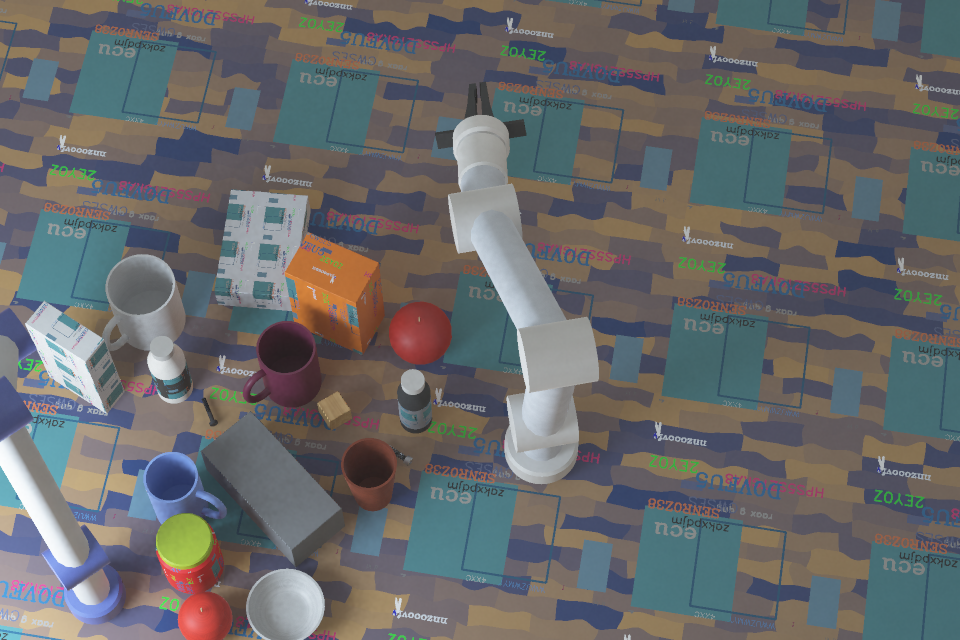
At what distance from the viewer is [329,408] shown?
2867 mm

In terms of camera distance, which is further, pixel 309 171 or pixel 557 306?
pixel 309 171

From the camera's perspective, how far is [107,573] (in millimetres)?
2771

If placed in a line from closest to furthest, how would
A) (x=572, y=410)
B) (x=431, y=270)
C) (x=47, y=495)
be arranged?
(x=47, y=495) < (x=572, y=410) < (x=431, y=270)

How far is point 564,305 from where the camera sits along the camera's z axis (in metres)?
2.963

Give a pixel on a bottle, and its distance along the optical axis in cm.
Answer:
(169, 370), 281.8 cm

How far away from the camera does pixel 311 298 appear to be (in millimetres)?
2841

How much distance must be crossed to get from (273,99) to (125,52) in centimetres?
22.8

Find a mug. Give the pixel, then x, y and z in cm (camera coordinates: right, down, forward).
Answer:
[178, 488], at (-39.1, 21.9, 285.1)

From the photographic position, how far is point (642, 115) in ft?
10.126

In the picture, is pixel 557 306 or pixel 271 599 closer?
pixel 557 306

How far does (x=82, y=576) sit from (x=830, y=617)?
933 mm

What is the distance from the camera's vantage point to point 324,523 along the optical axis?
2.765m

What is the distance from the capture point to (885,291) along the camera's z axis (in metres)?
2.968

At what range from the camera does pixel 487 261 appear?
102.11 inches

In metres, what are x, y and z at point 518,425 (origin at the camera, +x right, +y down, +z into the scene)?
(0.048, 0.131, 2.737)

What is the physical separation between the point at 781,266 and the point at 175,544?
0.902 meters

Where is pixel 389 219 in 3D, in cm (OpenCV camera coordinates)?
(-12.4, -13.8, 302.0)

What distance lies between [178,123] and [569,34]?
1.870ft
